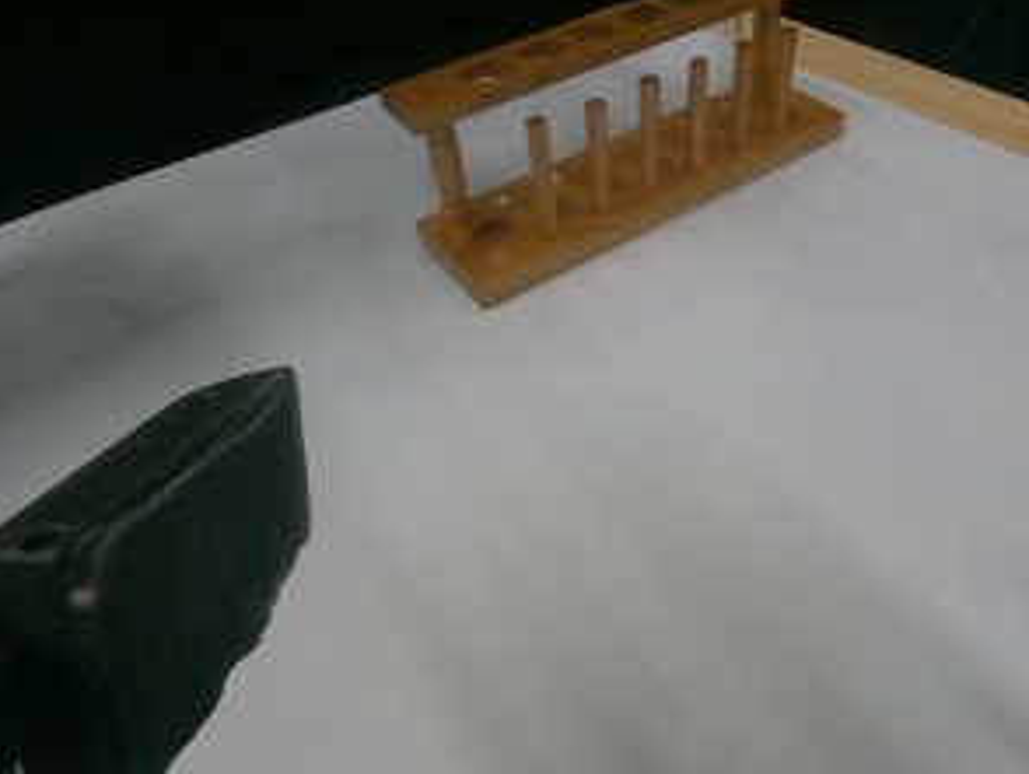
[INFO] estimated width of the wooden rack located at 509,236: 104 mm
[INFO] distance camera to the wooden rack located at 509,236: 365 mm
